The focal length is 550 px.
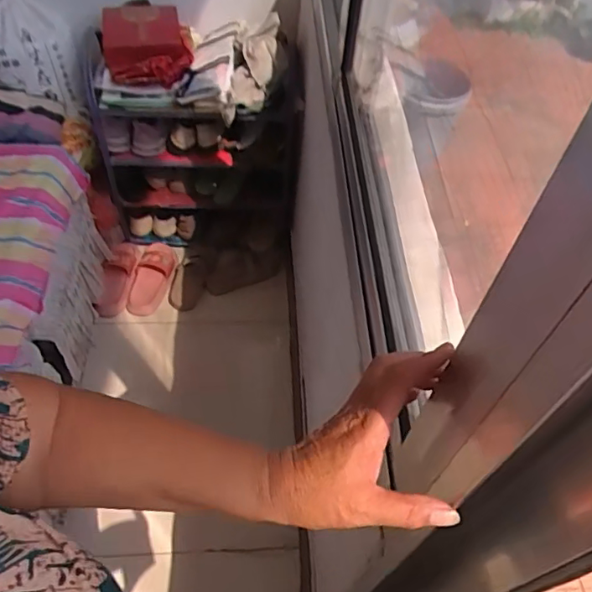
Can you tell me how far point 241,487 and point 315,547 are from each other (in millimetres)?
689

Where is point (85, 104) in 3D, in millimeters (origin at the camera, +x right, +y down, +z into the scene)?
(-564, -513, 1483)

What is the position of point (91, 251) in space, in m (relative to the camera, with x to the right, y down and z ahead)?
(-0.534, -0.115, 1.449)

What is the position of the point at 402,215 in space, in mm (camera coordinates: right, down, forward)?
(275, -208, 1426)

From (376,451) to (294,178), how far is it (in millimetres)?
1176

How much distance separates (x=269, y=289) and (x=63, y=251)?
56.1 centimetres

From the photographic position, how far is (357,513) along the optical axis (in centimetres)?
35.6

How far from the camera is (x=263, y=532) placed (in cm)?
118.3

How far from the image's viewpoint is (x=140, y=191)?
60.72 inches

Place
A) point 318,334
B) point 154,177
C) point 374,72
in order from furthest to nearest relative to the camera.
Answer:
point 318,334 → point 154,177 → point 374,72

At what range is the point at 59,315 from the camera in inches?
47.40

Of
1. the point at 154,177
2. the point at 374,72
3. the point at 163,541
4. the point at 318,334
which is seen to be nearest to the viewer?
the point at 163,541

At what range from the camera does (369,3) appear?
0.82 metres

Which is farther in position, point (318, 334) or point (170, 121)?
point (318, 334)

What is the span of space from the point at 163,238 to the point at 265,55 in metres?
0.58

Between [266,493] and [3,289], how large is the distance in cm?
92.6

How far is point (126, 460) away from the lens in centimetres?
37.4

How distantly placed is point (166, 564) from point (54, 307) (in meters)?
0.60

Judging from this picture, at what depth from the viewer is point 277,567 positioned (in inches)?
45.87

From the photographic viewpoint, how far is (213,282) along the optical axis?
61.06 inches

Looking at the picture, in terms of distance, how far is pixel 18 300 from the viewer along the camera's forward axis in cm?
109.5

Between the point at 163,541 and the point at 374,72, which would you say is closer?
the point at 163,541

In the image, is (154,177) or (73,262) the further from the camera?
(154,177)
